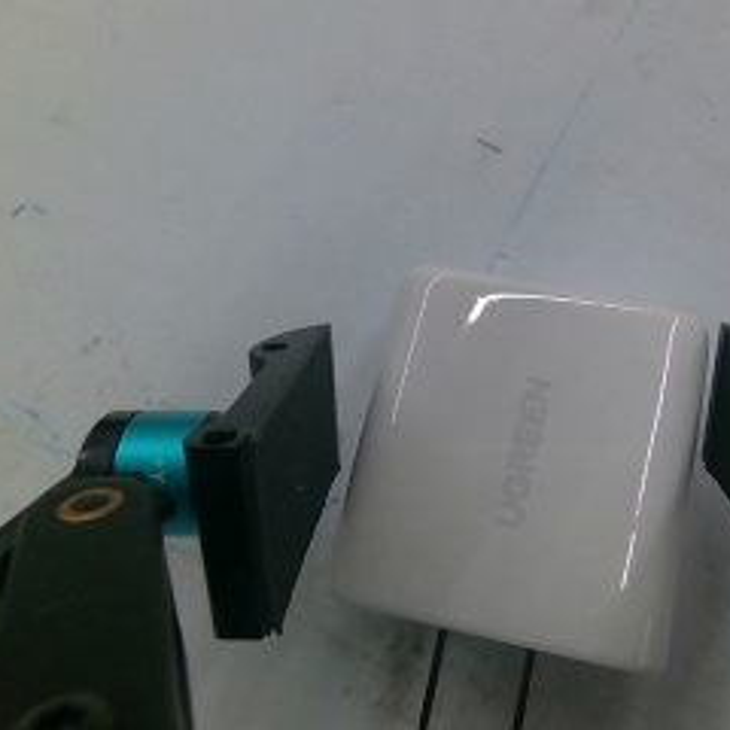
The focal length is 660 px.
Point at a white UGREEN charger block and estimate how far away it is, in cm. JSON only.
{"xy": [506, 539], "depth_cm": 9.1}
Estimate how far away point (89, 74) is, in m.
0.144
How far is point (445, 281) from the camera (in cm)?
9.5
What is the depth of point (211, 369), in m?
0.126
